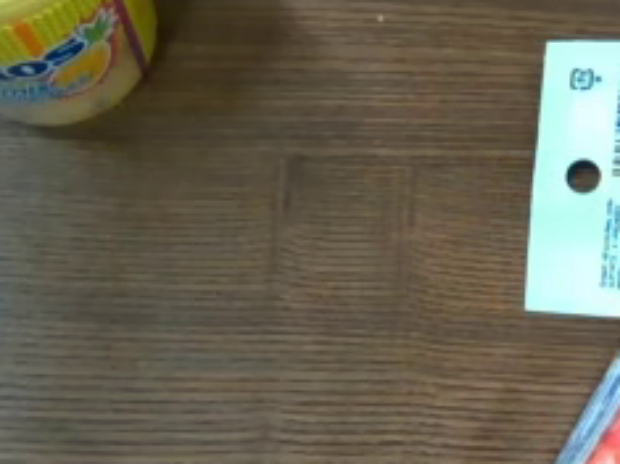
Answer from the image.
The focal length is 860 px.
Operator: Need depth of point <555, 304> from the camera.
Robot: 24.4 cm.
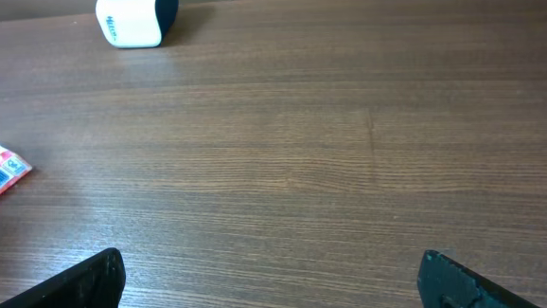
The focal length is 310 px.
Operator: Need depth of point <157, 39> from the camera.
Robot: 43.1 cm.
